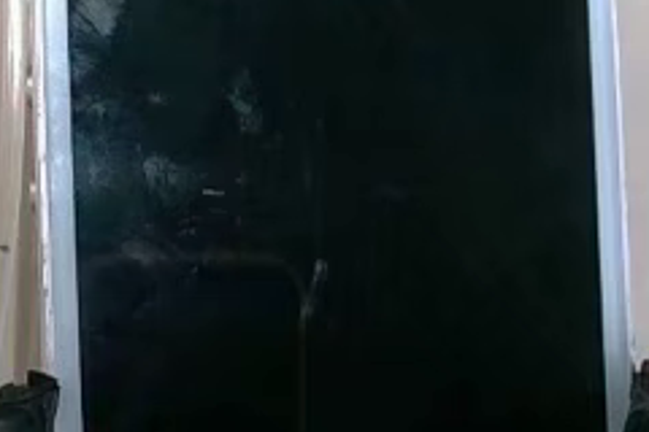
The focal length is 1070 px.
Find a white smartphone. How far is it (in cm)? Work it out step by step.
Pixel: (333, 209)
Edge pixels: (65, 389), (629, 367)
Size in pixels = sqrt((629 - 65)^2 + (389 - 367)^2) = 564 px
Physical size: about 5.2 cm
Depth = focal length * physical size / size in pixels = 1070 * 5.2 / 564 = 9.9 cm
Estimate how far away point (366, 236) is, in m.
0.096
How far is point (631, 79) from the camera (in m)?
0.115
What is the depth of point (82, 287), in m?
0.094
